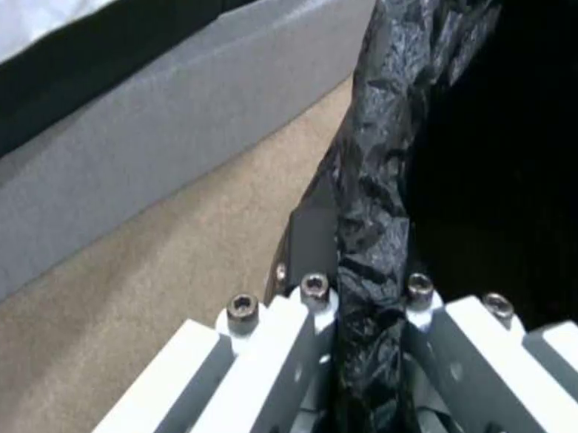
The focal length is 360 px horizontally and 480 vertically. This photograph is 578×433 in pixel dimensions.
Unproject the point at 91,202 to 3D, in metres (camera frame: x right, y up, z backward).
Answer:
(-0.252, 0.014, -0.477)

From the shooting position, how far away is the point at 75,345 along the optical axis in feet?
1.51

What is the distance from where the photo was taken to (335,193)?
0.375 ft

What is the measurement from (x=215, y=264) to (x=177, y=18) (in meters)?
0.25

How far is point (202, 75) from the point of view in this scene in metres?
0.49

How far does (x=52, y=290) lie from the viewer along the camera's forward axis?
0.49 metres

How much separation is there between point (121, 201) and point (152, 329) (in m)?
0.14

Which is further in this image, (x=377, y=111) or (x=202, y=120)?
(x=202, y=120)

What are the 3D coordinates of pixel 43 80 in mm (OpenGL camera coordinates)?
(-219, 91, -331)

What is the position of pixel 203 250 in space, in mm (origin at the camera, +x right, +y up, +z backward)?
(-125, -37, -542)

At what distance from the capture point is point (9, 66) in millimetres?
297

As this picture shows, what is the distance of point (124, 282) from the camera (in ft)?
1.65

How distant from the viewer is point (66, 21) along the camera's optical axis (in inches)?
11.58

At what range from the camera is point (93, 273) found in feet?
1.65

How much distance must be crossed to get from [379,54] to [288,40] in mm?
482

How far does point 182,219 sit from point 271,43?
0.24 meters

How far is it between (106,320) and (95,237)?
94 millimetres

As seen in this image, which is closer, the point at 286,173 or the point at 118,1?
the point at 118,1

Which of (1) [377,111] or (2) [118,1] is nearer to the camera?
(1) [377,111]

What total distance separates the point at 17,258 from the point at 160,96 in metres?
0.22

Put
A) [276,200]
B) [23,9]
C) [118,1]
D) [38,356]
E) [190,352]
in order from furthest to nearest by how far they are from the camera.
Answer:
[276,200] → [38,356] → [118,1] → [23,9] → [190,352]

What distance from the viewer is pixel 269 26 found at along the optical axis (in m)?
0.53

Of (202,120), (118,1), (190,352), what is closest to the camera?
(190,352)
